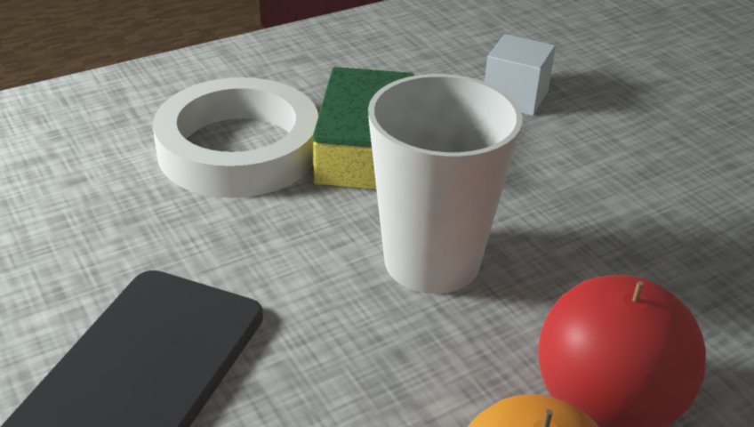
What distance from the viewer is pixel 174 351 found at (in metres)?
0.446

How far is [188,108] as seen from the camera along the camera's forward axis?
1.967ft

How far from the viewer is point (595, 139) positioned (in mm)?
621

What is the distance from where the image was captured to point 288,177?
1.854ft

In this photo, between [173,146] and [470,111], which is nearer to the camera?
[470,111]

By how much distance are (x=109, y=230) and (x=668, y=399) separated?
0.322 metres

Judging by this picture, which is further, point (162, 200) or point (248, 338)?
point (162, 200)

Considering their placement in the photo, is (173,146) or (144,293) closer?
(144,293)

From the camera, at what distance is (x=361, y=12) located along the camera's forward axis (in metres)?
0.763

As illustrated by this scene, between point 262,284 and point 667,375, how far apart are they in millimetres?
220

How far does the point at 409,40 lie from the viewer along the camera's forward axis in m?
0.727

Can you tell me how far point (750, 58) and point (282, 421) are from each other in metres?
0.501

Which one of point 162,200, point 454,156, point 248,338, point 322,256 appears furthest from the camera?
point 162,200

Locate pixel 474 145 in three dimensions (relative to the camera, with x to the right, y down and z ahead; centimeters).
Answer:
(5.3, -3.7, 49.7)

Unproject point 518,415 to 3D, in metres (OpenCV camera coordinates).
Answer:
(0.055, 0.079, 0.355)

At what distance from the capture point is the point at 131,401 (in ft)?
1.379

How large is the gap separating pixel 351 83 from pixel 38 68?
179.6 cm

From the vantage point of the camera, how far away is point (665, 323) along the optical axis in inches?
15.29

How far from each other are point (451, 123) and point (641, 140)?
0.614ft

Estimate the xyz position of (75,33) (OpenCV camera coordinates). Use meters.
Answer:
(-0.775, -0.462, 2.332)

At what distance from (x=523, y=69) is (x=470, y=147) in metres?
0.149

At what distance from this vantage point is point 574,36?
740 millimetres

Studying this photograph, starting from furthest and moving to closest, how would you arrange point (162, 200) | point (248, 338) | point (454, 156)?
point (162, 200), point (248, 338), point (454, 156)
